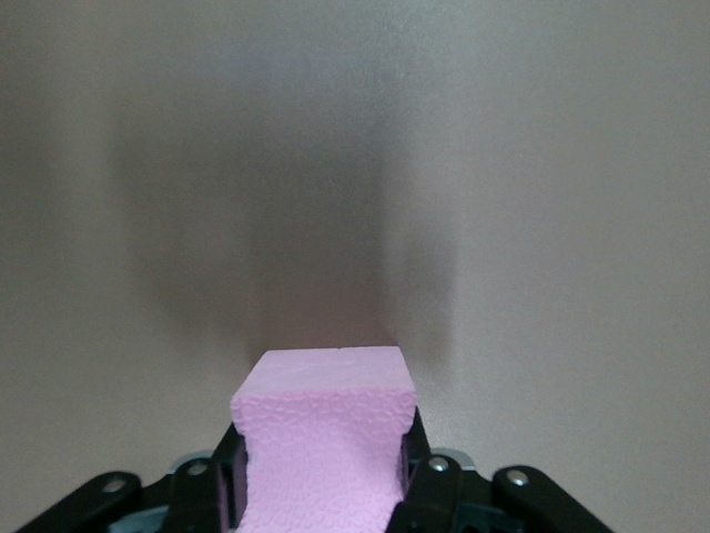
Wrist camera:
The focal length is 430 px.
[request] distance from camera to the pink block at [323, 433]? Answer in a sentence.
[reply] The pink block at [323, 433] sits about 13.4 centimeters away.
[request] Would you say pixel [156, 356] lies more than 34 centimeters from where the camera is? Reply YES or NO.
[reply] NO
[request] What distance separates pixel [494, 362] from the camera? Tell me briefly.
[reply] Looks like 19.3 centimeters.
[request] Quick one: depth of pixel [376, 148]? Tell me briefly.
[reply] 19.0 centimeters, roughly.
